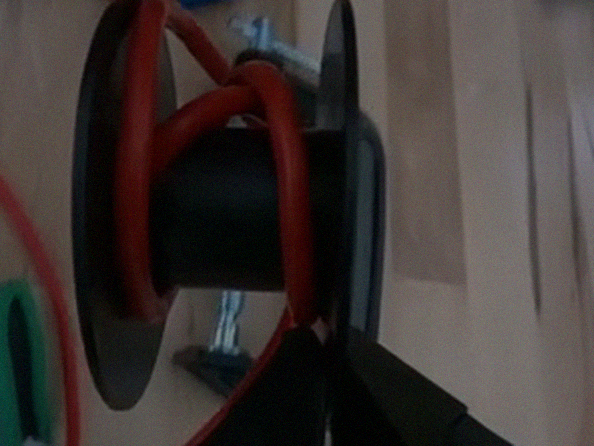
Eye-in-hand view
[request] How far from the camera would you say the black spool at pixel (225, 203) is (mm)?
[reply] 99 mm
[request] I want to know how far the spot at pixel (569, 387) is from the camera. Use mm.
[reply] 335 mm
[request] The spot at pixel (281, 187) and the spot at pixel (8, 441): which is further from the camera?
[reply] The spot at pixel (8, 441)
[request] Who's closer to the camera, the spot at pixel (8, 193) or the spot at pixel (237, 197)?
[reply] The spot at pixel (237, 197)
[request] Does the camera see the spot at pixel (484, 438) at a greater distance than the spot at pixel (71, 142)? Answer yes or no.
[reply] No
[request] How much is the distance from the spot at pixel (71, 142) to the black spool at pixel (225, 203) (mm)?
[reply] 172 mm
